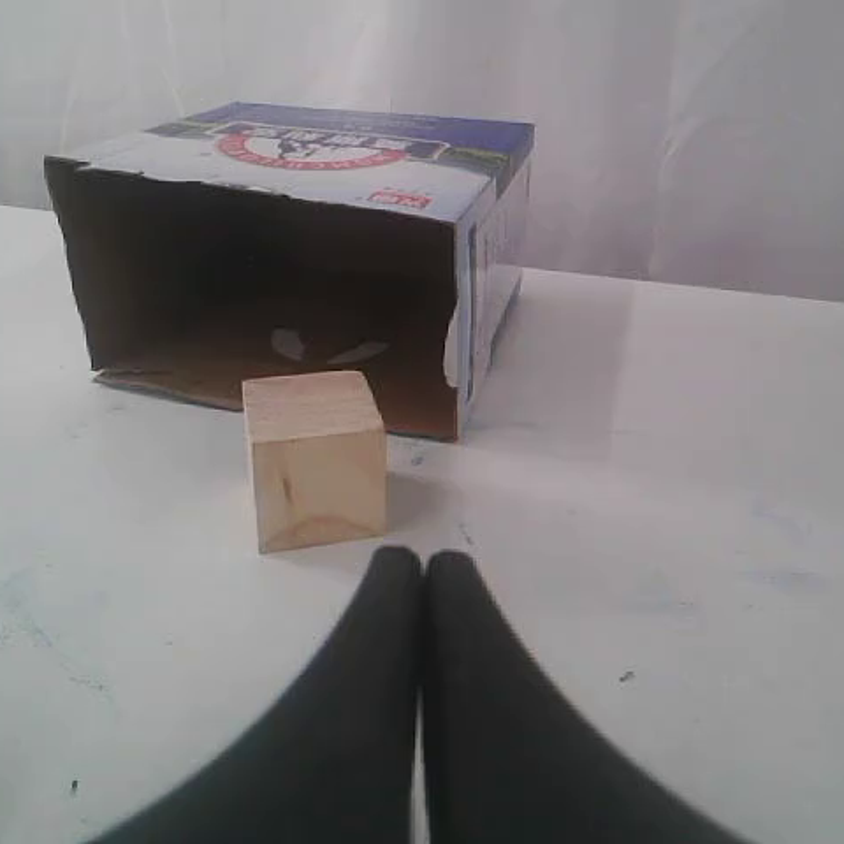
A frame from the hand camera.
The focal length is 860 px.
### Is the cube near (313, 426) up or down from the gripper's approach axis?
It's down in the gripper's frame.

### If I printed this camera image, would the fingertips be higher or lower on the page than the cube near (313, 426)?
In the camera image, the fingertips appear lower than the cube near (313, 426).

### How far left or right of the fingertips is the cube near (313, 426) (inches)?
Just about 1.8 in left.

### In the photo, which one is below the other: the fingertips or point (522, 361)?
The fingertips appear below point (522, 361) in the photo.

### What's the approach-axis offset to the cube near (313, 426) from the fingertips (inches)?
Around 10.1 in to go.

